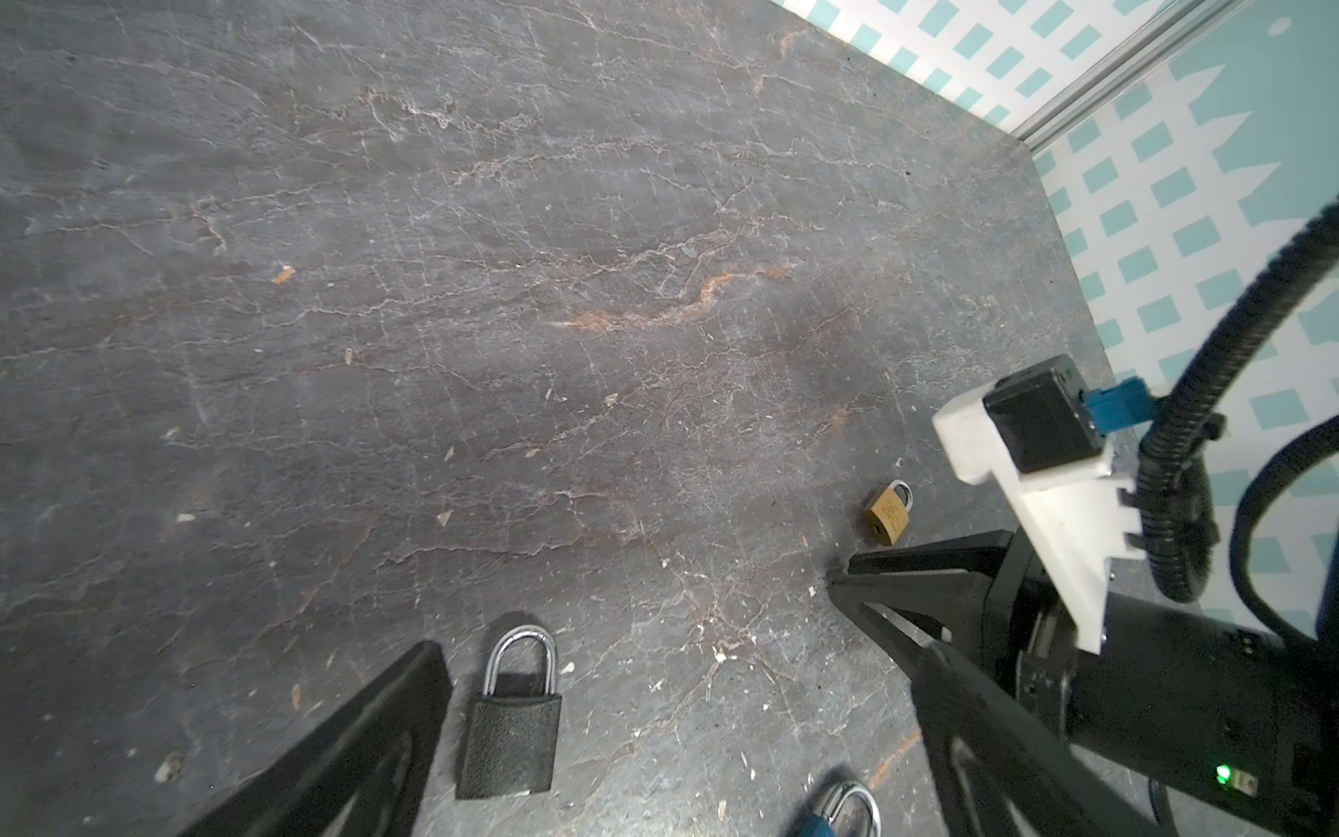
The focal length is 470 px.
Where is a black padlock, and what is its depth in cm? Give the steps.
Location: (511, 731)
Opposite edges: (471, 708), (559, 719)
Apparent size = sqrt((559 - 471)^2 + (719 - 708)^2) = 89 px
Physical size ≈ 3.2 cm
Distance = focal length * physical size / apparent size = 470 * 3.2 / 89 = 16.9 cm
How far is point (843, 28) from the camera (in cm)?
49.9
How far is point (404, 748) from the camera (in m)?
0.082
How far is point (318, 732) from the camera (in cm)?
6.8
